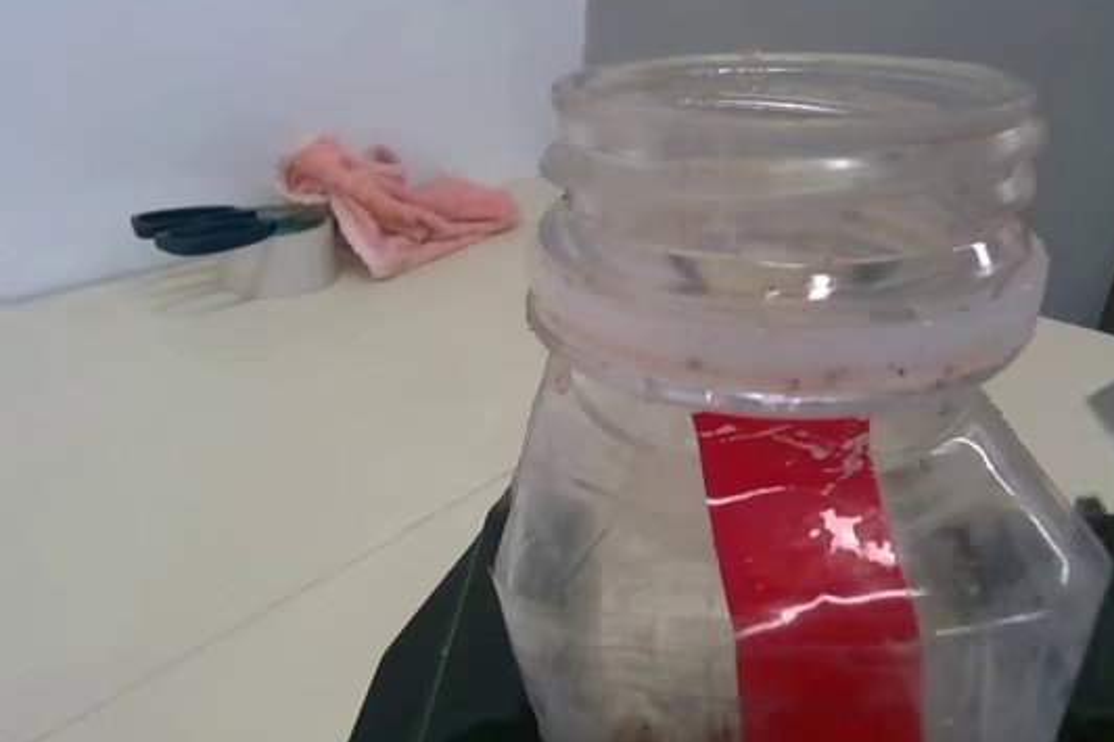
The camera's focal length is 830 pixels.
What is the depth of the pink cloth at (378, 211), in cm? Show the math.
Real span ≈ 14.5 cm
Edges: (278, 176), (469, 244)
Span in pixels = √((469 − 278)² + (244 − 176)²) = 203 px
Distance = focal length × real span ÷ span in pixels = 830 × 14.5 ÷ 203 = 59.3 cm
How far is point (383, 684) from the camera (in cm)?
6.4
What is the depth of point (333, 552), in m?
0.336
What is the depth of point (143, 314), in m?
0.526
